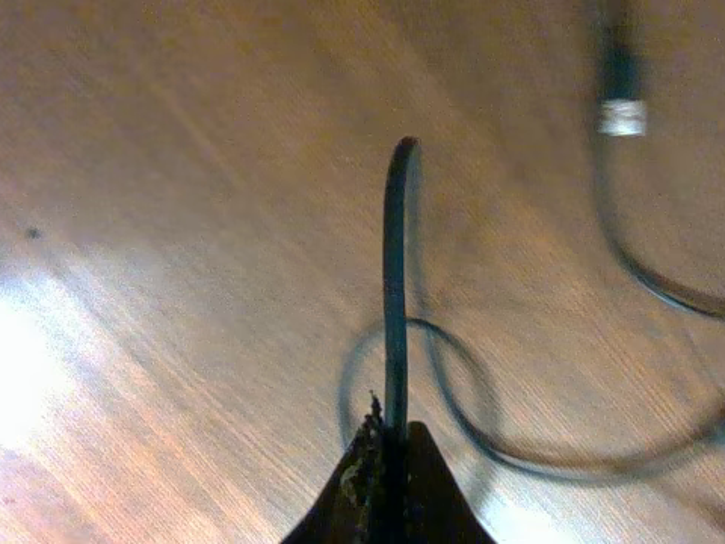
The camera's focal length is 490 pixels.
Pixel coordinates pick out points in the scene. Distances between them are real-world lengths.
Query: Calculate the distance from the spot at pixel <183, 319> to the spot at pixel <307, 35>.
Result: 14.7cm
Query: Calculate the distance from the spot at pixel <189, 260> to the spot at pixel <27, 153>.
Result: 9.2cm
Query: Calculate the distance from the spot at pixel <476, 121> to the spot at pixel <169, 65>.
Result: 14.1cm
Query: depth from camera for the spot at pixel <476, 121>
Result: 21.3cm
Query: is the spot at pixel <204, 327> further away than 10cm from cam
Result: Yep
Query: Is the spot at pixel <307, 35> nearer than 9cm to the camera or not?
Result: Nope
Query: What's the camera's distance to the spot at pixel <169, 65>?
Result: 22.9cm
